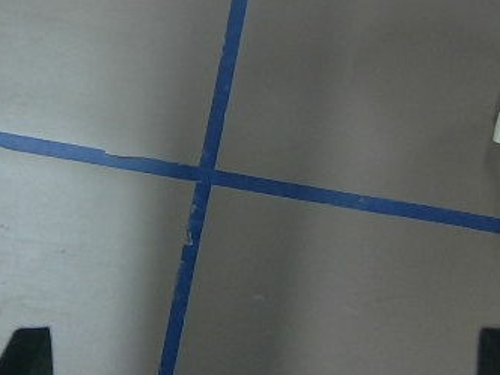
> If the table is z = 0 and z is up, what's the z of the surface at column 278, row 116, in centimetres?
0.0cm
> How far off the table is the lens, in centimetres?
42.8cm
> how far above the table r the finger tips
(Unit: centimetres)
27.8cm
